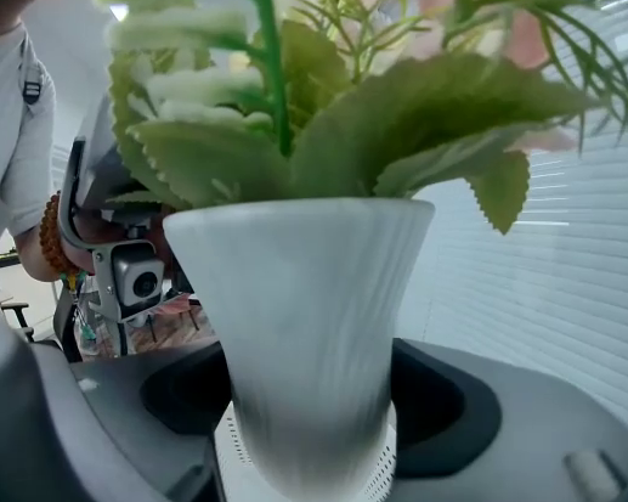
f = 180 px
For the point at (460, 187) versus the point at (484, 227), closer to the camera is the point at (484, 227).
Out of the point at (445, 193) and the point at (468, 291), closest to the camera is the point at (468, 291).
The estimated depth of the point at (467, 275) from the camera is 360 mm.
